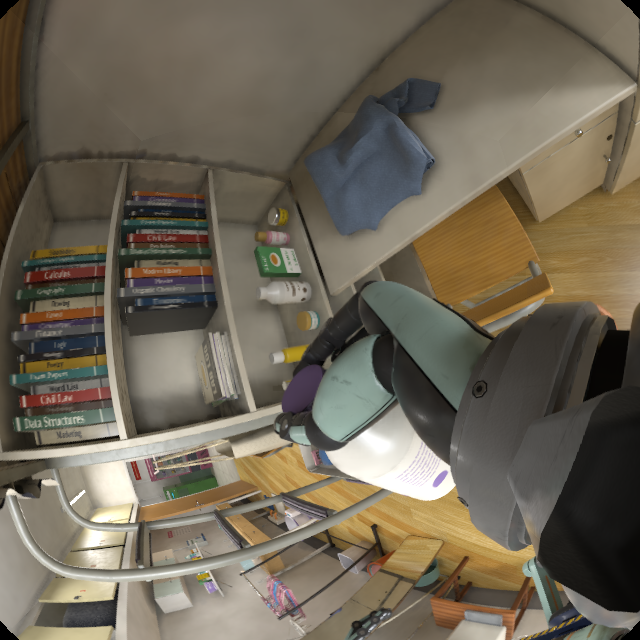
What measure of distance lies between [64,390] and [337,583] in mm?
2532

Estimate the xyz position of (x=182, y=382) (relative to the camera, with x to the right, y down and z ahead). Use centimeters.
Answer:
(-40.4, 18.4, 69.3)

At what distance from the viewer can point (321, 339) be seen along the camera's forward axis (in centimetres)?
17.5

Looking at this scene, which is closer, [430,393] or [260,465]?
[430,393]

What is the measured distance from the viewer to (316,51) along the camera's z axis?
0.456 metres

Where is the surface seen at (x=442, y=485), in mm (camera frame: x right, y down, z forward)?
(116, 157, 199)

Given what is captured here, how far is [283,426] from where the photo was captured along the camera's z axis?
14.0 centimetres

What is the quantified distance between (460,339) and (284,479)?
3382mm

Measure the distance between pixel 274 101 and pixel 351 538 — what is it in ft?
10.083

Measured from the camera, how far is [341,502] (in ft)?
6.528

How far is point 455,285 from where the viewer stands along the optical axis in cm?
77.0

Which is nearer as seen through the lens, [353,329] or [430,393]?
[430,393]

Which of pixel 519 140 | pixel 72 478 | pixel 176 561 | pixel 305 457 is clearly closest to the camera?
pixel 519 140

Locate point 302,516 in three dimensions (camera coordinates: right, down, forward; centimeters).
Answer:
(-19.5, 218.5, 237.9)

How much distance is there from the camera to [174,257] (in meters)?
0.599

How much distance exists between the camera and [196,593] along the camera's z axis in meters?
1.388

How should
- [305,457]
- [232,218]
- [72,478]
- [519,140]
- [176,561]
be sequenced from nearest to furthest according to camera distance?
[519,140], [232,218], [305,457], [176,561], [72,478]

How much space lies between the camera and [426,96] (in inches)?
17.11

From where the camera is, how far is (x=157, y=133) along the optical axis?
1.799ft

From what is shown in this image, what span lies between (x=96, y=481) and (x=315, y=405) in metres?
5.368

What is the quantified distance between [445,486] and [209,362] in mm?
544

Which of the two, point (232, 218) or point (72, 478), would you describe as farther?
point (72, 478)

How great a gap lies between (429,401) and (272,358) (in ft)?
2.155
